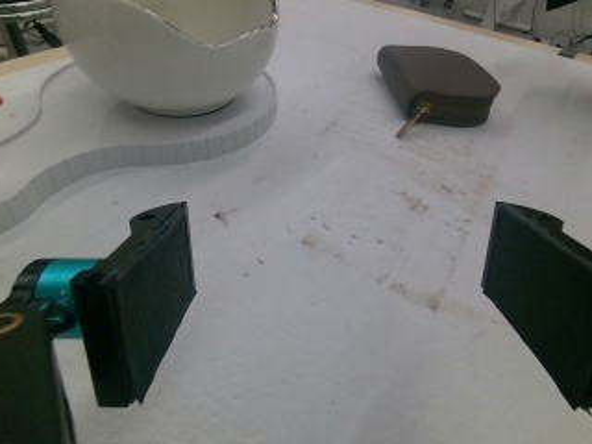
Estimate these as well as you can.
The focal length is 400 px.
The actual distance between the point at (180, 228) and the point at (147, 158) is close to 6.6 in.
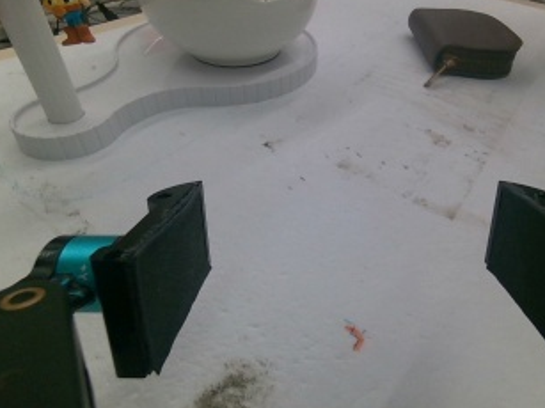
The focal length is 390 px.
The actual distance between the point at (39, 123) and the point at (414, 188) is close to 8.9 in.
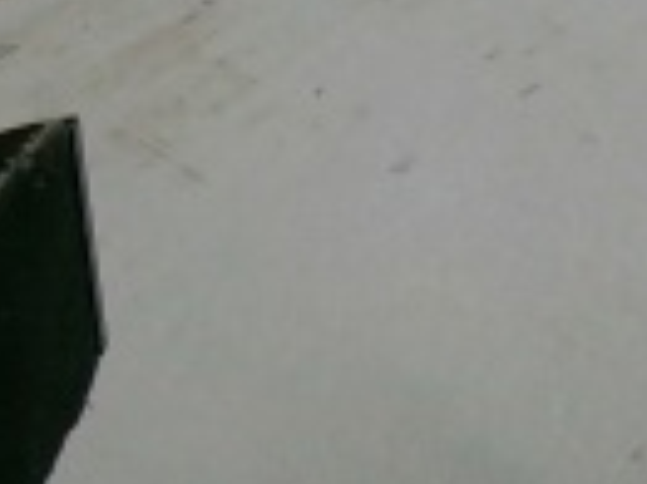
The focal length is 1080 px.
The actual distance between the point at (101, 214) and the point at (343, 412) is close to 2.8 in.
